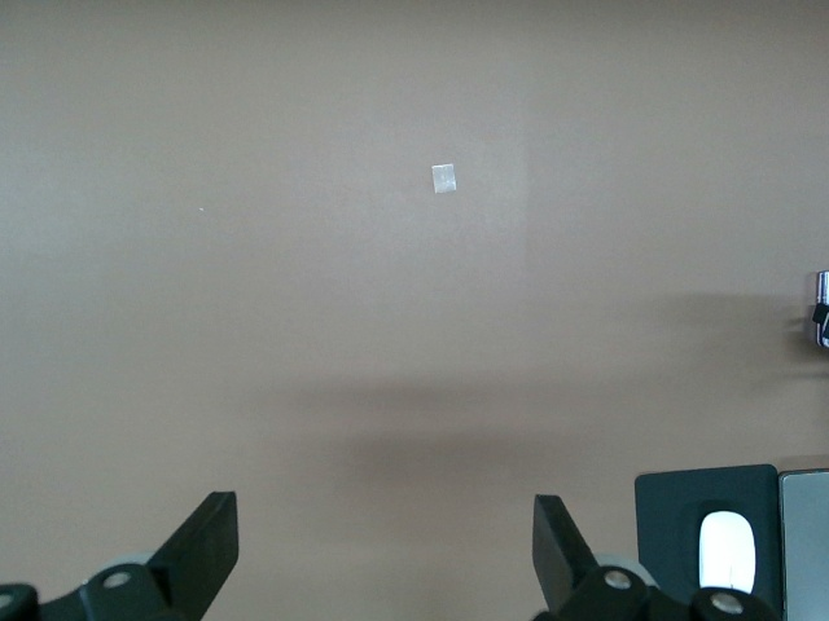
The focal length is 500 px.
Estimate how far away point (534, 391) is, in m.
0.58
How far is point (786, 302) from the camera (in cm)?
55.6
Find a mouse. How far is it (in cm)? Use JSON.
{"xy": [726, 550], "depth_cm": 56.2}
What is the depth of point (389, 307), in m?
0.57
